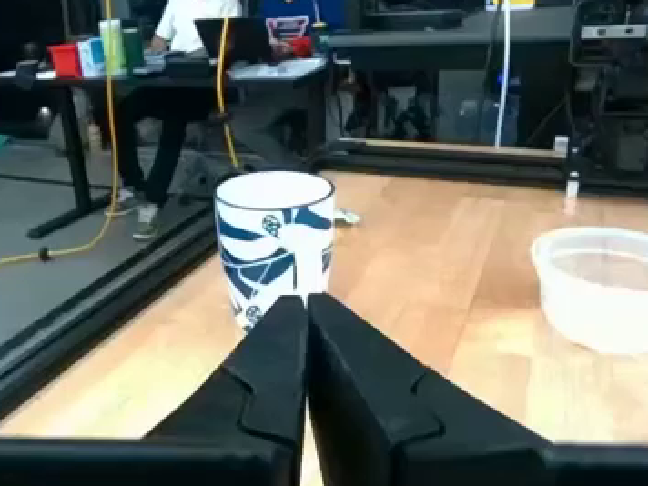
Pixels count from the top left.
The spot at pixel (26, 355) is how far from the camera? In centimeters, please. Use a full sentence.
The distance between the lens and the spot at pixel (26, 355) is 37.7 centimeters.
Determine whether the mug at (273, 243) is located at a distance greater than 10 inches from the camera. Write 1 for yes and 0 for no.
1
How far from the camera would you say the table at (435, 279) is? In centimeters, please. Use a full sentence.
The depth of the table at (435, 279) is 52.5 centimeters.
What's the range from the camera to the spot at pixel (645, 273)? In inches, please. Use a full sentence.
The spot at pixel (645, 273) lies at roughly 18.2 inches from the camera.
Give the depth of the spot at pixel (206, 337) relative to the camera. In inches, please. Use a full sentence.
The range from the camera to the spot at pixel (206, 337) is 17.1 inches.
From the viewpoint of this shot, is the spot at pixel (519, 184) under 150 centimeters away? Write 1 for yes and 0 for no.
1
